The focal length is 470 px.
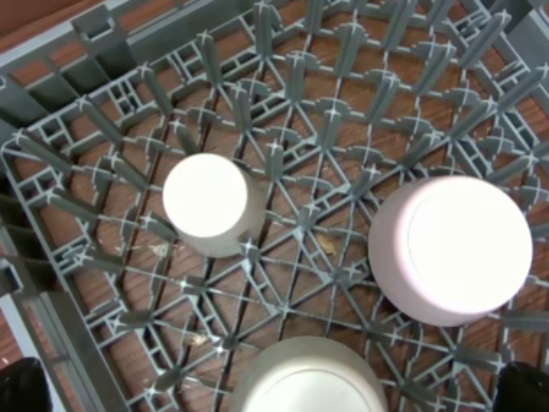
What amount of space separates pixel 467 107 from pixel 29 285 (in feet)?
1.317

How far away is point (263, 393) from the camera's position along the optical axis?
307mm

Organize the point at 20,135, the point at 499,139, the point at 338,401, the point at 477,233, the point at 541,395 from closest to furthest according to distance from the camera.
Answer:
the point at 541,395 < the point at 338,401 < the point at 477,233 < the point at 20,135 < the point at 499,139

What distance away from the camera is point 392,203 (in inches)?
14.23

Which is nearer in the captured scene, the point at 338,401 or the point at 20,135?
the point at 338,401

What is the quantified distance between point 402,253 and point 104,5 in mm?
290

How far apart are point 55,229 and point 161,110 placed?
14.5 centimetres

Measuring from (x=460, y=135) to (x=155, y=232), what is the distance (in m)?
0.284

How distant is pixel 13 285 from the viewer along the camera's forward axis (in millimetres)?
330

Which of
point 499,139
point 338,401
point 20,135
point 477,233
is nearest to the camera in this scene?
point 338,401

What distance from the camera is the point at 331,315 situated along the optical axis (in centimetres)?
40.0

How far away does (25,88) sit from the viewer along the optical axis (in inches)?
15.10

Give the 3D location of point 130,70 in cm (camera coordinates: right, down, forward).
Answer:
(-13.4, -12.7, 43.8)

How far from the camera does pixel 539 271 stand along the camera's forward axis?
413 mm

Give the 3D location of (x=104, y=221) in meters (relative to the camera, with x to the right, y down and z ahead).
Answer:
(-0.154, 0.015, 0.422)

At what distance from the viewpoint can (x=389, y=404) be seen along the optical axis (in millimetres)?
385

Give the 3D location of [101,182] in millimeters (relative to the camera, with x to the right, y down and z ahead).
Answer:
(-157, -21, 424)

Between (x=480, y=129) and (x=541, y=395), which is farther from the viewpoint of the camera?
(x=480, y=129)

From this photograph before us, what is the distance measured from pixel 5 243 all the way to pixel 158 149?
149mm

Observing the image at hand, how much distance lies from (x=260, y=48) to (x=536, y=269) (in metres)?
0.317

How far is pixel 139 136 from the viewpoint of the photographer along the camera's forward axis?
16.89 inches

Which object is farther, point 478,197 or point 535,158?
point 535,158

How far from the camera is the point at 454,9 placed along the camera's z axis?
1.505 ft
